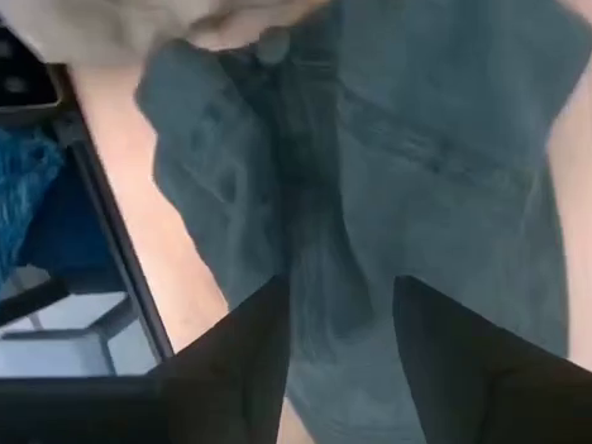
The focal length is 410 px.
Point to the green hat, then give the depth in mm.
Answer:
(413, 157), 155 mm

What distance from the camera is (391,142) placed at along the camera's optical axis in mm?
155

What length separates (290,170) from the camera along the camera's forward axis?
0.557 feet

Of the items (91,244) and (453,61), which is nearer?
(453,61)

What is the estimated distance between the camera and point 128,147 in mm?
233

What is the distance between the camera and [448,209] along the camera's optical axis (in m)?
0.16

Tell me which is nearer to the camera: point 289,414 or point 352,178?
point 352,178

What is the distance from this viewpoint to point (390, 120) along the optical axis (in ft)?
0.50

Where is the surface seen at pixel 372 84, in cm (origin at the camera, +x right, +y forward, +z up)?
(2.9, 15.1, 5.1)

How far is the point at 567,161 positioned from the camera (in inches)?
5.65

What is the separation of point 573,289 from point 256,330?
0.469 ft

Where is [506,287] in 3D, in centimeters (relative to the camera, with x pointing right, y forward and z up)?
(8.4, 16.0, -2.6)

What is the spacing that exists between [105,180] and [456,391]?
0.767 feet

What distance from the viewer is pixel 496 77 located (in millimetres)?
140

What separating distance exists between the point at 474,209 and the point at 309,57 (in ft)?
0.29

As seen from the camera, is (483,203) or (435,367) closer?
(435,367)

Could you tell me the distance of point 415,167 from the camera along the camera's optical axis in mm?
156

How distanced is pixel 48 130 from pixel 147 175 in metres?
0.06
